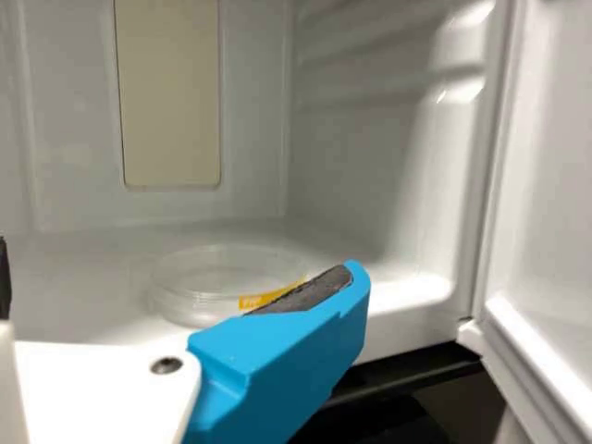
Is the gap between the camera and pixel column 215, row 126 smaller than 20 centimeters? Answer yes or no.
No

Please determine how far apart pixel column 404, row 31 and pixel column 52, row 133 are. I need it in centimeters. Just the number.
28.9

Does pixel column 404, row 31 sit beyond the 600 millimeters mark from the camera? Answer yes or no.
No

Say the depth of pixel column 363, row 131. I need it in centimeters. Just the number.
34.0

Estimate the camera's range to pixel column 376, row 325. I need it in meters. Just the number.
0.241

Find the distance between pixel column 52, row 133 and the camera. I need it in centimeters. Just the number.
34.8

